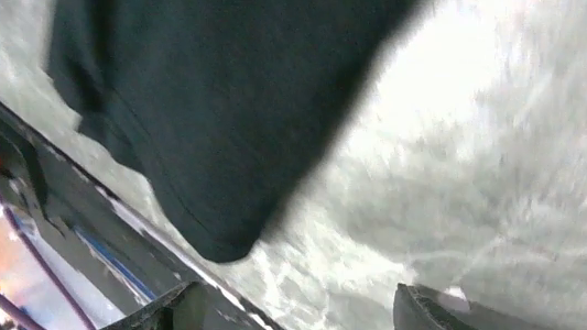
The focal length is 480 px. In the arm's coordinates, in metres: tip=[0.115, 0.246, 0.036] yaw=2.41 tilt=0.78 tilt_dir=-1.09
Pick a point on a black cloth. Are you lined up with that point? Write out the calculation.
Black cloth: pixel (207, 65)
Going straight down, the gripper lands at: (351, 256)
Offset right in the image ~ -0.042 m
Offset up in the image ~ 0.060 m
Image right, in the arm's axes = (cos(yaw), sin(yaw)) = (cos(2.41), sin(2.41)) = (-0.744, 0.668)
Image up, in the arm's axes = (-sin(yaw), cos(yaw)) = (-0.668, -0.744)
Move = offset right * image right + offset up * image up = -0.042 * (-0.744, 0.668) + 0.060 * (-0.668, -0.744) = (-0.009, -0.073) m
Target = tip + move = (0.115, 0.246) + (-0.009, -0.073) = (0.106, 0.173) m
Length of the move = sqrt((-0.009)**2 + (-0.073)**2) = 0.074 m
Lined up (within 0.02 m)? 0.074 >= 0.02, so no
